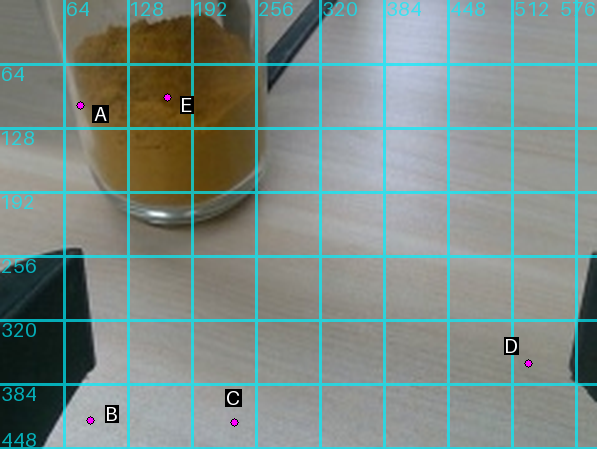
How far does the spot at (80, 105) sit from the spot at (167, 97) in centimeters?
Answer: Roughly 3.7 centimetres in a straight line.
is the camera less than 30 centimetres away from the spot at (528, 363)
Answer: yes
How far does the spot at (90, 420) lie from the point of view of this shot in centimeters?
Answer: Looks like 16.8 centimetres.
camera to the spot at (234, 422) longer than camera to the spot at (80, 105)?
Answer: no
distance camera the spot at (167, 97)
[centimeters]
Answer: I'd estimate 19.4 centimetres.
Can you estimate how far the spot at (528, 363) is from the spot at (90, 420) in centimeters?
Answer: 14.7 centimetres or so.
